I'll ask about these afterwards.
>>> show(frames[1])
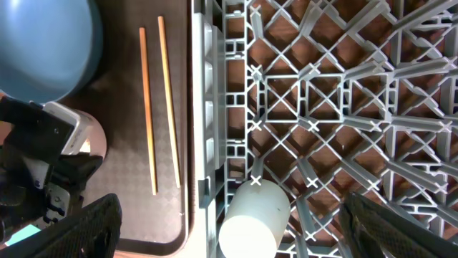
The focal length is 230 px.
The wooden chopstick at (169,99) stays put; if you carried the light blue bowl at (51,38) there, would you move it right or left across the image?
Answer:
right
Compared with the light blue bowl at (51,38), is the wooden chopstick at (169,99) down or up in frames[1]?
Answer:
down
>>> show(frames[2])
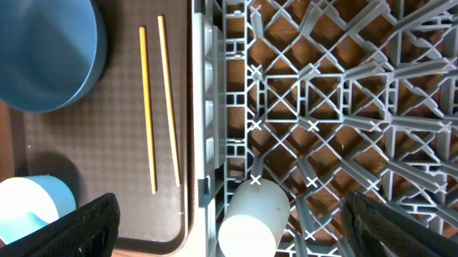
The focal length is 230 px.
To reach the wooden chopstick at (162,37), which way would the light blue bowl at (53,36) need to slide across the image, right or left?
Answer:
right
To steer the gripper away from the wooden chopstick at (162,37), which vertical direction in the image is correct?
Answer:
down
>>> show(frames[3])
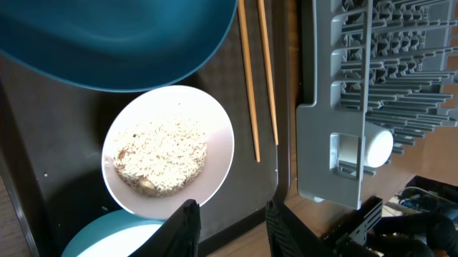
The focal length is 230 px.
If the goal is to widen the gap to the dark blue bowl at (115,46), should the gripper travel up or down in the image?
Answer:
down
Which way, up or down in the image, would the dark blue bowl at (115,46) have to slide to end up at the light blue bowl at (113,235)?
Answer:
down
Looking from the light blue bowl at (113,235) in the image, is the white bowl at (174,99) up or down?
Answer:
up
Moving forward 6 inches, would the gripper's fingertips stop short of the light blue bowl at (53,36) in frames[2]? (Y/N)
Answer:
Y
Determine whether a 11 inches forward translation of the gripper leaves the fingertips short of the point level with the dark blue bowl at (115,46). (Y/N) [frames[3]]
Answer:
N
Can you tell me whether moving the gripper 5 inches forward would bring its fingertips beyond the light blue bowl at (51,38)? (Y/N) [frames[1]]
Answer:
N
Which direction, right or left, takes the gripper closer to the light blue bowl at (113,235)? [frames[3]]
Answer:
left
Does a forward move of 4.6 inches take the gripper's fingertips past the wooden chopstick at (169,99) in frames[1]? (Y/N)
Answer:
N
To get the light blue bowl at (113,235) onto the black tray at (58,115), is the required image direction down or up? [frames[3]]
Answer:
up
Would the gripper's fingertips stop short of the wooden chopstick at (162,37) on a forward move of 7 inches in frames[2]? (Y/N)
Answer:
Y
